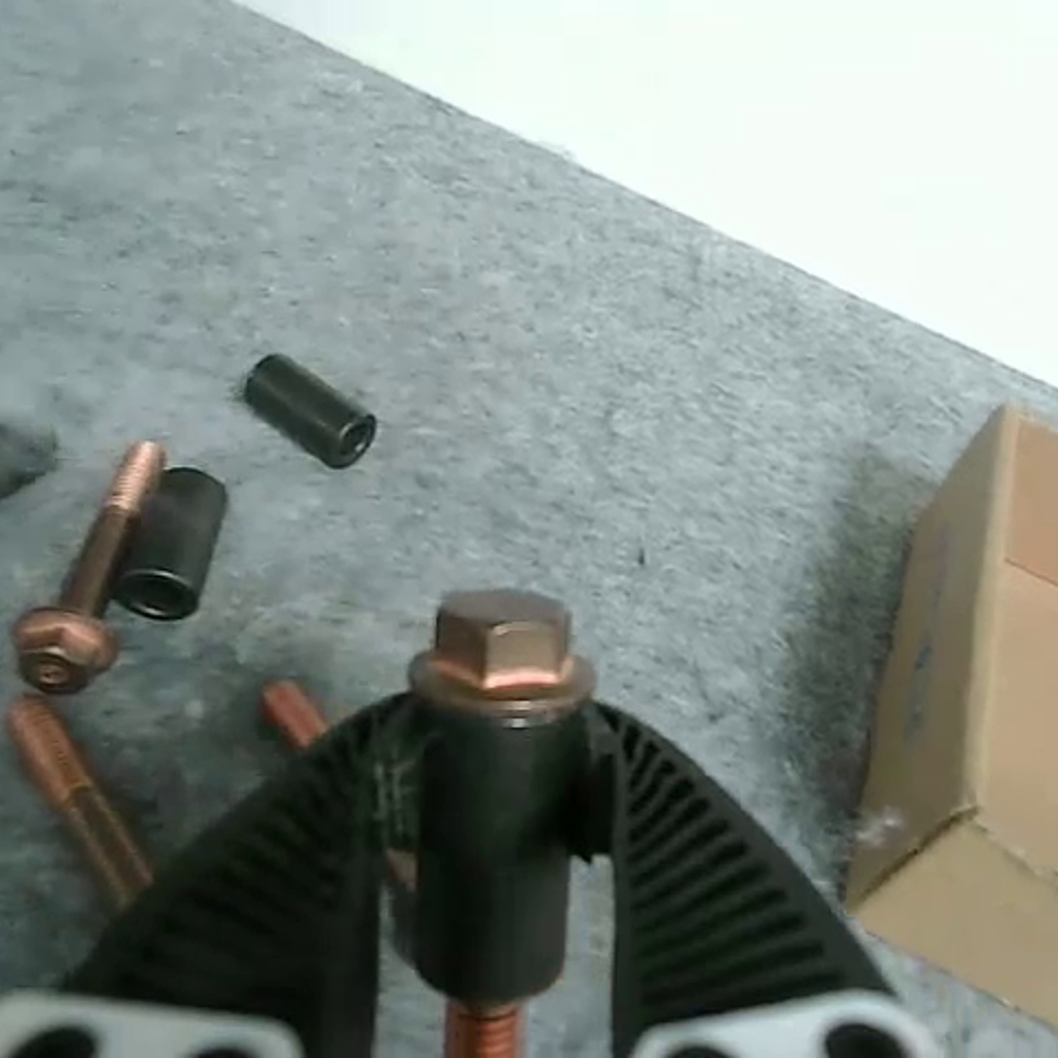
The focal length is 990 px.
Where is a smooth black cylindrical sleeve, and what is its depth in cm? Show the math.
Pixel: (159, 585)
Endpoints: (149, 616), (197, 469)
Span in the image = √((197 − 149)² + (616 − 469)²) = 155 px
Physical span ≈ 3.7 cm
Distance = focal length × physical span / span in the image = 990 × 3.7 / 155 = 23.6 cm
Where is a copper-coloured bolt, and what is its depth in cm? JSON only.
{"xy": [67, 644], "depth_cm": 20.1}
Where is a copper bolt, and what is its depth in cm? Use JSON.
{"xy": [51, 759], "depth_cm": 19.2}
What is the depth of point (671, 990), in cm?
8.1
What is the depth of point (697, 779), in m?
0.11
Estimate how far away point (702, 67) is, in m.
0.41
